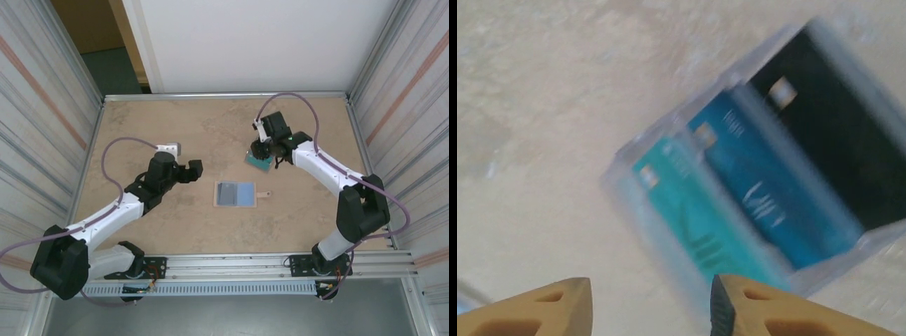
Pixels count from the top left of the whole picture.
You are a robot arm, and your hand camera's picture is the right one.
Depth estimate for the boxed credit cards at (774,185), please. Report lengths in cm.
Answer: 18.0
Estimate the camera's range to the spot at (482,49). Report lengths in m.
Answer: 0.239
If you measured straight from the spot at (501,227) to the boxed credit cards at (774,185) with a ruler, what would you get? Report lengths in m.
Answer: 0.156
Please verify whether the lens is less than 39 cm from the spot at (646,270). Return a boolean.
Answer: True
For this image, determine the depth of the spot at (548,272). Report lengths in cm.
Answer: 22.4
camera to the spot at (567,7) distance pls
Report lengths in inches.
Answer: 9.7
